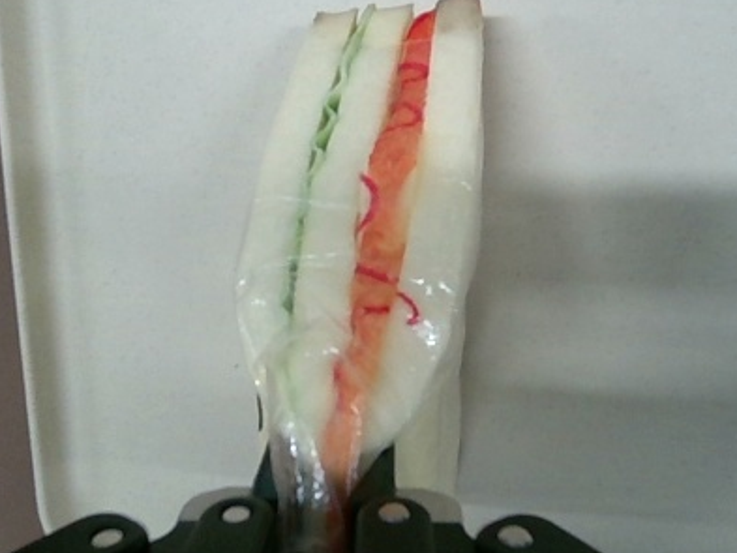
Q: Checking: how far is the sandwich seen at 364,235 from my camera right now (m)?
A: 0.141
Q: Estimate how far from the lens the cream tray seen at 724,45 is. Report lengths in m.
A: 0.186
Q: Determine the distance from the cream tray seen at 724,45 to point 306,394. Report lengths in m.
A: 0.144
